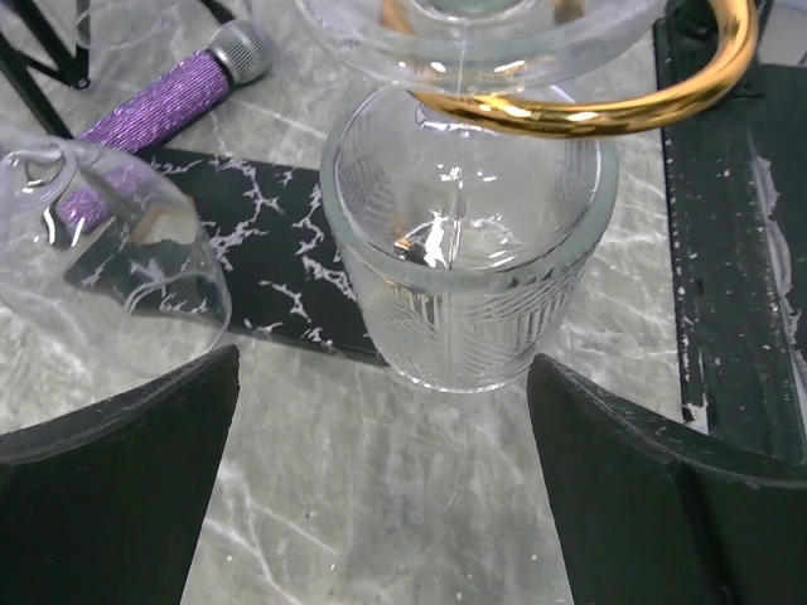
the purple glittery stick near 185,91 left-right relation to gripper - left
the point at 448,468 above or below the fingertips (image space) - below
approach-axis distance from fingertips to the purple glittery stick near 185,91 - 13 inches
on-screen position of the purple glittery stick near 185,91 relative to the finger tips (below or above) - above
